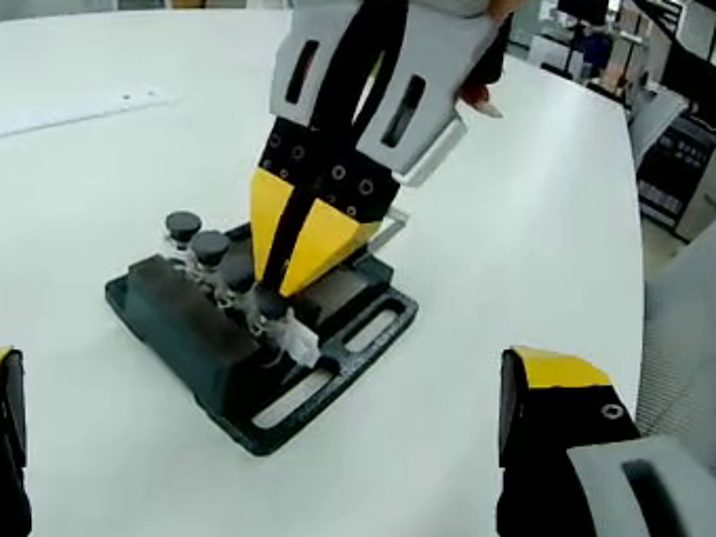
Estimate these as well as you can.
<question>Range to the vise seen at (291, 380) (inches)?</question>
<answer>Approximately 9 in.</answer>
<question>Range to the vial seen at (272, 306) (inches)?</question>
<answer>Approximately 8 in.</answer>
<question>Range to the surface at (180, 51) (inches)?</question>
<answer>Approximately 27 in.</answer>
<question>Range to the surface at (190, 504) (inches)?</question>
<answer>Approximately 7 in.</answer>
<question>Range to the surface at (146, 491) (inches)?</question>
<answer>Approximately 6 in.</answer>
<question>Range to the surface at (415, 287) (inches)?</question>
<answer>Approximately 13 in.</answer>
